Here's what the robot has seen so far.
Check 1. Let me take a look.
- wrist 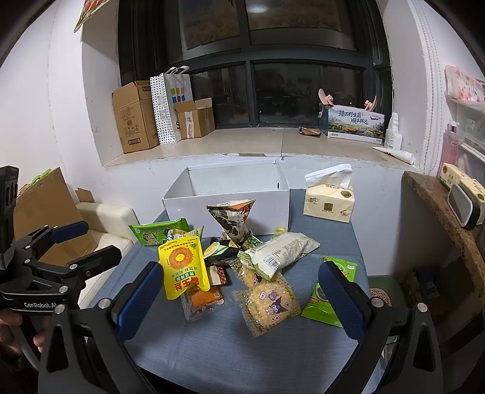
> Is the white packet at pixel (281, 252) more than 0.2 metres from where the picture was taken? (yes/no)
Yes
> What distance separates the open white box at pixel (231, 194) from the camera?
Approximately 0.392 metres
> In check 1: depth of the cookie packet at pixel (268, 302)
Approximately 0.268 metres
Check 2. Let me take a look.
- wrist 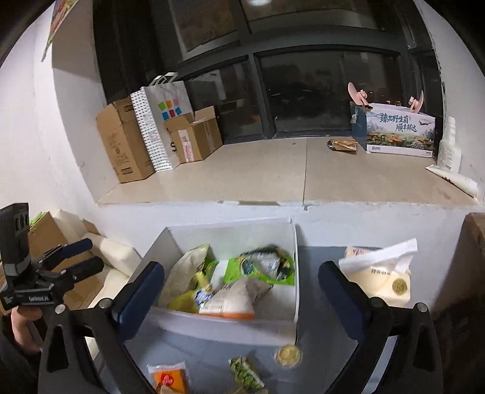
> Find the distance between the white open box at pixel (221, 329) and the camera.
Approximately 0.217 metres
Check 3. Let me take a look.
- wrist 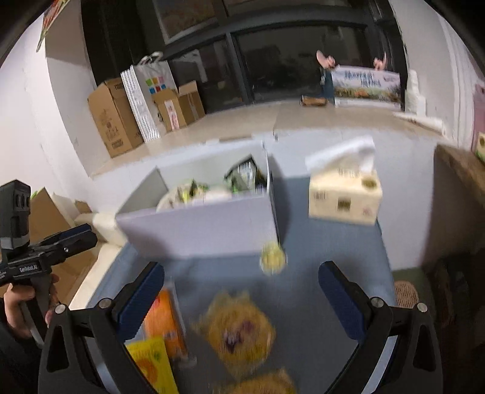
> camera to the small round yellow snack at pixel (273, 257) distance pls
Approximately 0.273 metres
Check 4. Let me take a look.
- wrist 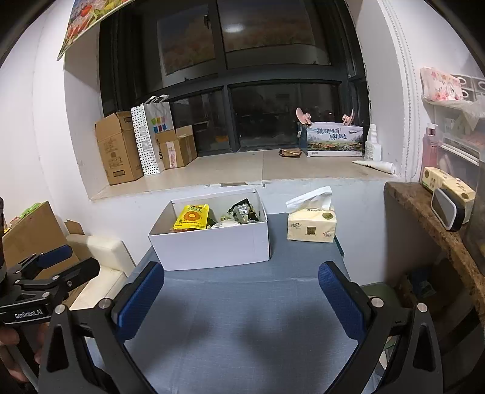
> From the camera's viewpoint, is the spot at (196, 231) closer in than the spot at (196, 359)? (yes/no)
No
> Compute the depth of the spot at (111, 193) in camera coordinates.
Approximately 0.785 metres
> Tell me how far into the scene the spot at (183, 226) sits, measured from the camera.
Approximately 0.471 metres
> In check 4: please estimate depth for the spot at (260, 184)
Approximately 0.611 metres
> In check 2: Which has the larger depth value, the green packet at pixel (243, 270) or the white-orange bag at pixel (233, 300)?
The green packet
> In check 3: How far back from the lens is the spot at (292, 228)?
Approximately 0.332 metres
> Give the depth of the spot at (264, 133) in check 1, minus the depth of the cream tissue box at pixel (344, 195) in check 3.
0.579 metres
